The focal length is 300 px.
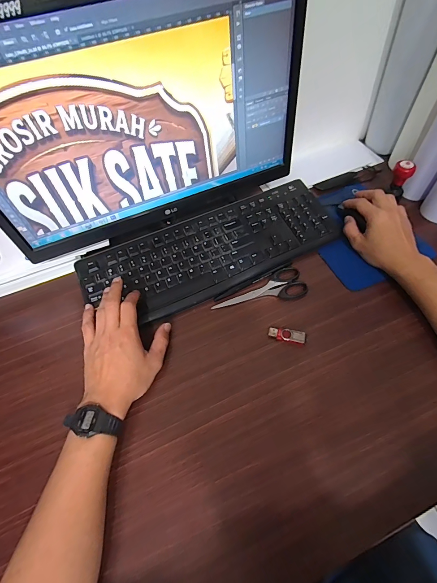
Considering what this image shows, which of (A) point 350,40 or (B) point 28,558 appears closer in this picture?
(B) point 28,558

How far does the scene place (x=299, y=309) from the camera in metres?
0.46

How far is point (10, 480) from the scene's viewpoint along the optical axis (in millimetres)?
373

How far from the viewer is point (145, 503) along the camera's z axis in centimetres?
33.1

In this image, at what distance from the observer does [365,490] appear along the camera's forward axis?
34.0 cm

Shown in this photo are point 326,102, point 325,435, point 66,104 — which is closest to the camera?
point 66,104

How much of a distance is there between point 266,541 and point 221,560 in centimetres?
5.3

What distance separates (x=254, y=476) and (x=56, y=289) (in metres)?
0.43

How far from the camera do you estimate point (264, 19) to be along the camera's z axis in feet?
1.12

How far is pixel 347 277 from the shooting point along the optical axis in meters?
0.49

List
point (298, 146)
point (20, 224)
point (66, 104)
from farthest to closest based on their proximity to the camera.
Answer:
point (298, 146)
point (20, 224)
point (66, 104)

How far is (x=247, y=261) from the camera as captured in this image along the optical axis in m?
0.49

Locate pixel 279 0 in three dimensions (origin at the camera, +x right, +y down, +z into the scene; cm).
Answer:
(6.9, -32.7, 33.4)

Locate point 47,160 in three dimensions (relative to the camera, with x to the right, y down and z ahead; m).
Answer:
(-0.203, -0.156, 0.360)

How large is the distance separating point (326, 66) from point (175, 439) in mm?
777

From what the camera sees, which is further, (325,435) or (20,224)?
(20,224)

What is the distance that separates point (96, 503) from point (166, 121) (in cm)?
44.8

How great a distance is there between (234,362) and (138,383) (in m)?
0.13

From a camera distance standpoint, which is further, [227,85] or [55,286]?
[55,286]

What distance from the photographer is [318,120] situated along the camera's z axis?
28.83 inches

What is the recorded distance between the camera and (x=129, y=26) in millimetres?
301

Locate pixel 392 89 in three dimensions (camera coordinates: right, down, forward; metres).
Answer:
(0.337, -0.389, 0.571)

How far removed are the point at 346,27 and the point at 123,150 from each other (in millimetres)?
527
